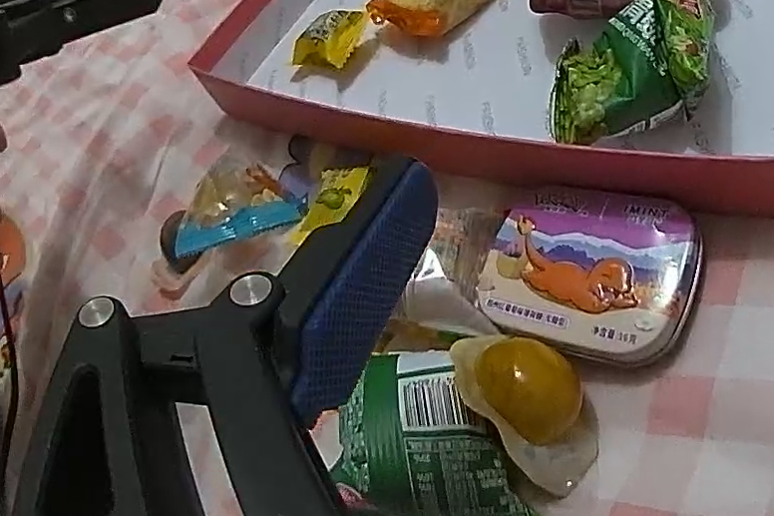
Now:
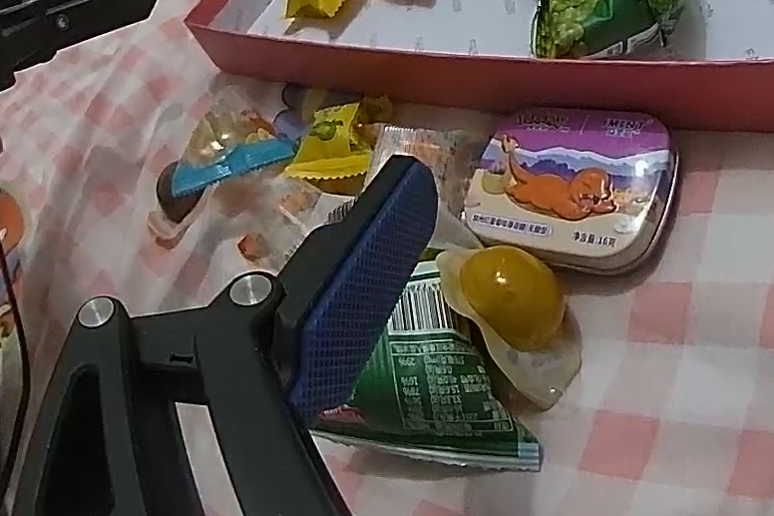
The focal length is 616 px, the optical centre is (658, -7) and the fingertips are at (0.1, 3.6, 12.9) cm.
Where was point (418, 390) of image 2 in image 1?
[434, 485]
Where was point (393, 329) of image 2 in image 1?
[407, 423]
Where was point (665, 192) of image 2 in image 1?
[688, 285]
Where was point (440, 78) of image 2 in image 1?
[453, 151]
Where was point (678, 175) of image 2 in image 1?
[702, 265]
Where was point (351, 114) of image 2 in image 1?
[360, 182]
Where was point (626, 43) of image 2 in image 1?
[649, 121]
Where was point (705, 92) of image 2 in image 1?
[732, 182]
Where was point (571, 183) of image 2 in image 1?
[590, 272]
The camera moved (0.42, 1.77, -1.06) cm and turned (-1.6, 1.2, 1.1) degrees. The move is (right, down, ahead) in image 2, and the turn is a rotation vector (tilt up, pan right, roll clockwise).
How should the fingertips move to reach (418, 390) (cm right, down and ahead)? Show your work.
In image 1: (434, 485)
Lens distortion: too large to triangulate
Estimated depth ≈ 10.8 cm
Right of the camera ≈ -5.3 cm
Down from the camera ≈ 8.8 cm
Offset = (right, down, depth) − fingertips = (-5.3, 8.8, 10.8) − (0.1, 3.6, 12.9) = (-5.4, 5.2, -2.1) cm
Is that point where the fingertips would close? no
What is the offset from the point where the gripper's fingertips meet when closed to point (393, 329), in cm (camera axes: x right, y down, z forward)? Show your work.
In image 1: (407, 423)
Lens distortion: too large to triangulate
Estimated depth ≈ 11.7 cm
Right of the camera ≈ -6.1 cm
Down from the camera ≈ 7.8 cm
Offset = (right, down, depth) − fingertips = (-6.1, 7.8, 11.7) − (0.1, 3.6, 12.9) = (-6.2, 4.2, -1.2) cm
Is that point where the fingertips would close? no
